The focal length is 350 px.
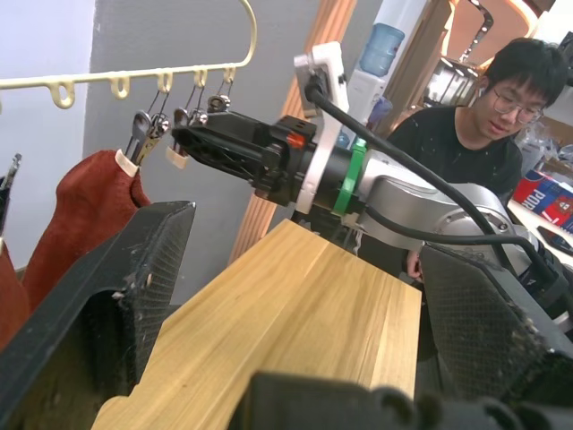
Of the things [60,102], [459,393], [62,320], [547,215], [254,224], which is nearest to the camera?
[62,320]

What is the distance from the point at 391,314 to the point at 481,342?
0.549 m

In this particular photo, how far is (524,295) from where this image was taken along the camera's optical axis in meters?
0.072

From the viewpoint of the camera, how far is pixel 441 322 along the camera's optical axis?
91 millimetres

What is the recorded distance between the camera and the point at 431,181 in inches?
8.20

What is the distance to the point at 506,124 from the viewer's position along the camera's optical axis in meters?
0.856

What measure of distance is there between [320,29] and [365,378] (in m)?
0.468

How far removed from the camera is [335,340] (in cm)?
49.4

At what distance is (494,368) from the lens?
2.76 inches

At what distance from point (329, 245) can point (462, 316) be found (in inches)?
25.78

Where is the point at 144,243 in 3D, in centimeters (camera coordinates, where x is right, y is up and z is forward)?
(-2.8, -0.6, 7.1)

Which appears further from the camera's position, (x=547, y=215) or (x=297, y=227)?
(x=547, y=215)

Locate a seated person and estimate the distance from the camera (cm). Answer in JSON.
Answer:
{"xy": [465, 135], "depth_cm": 91.8}

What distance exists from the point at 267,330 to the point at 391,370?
17.7 centimetres

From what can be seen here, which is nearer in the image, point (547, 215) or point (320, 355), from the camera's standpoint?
point (320, 355)

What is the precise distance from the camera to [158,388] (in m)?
0.370

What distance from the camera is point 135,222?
3.03 inches

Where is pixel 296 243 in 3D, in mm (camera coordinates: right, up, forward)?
(26, -62, 704)
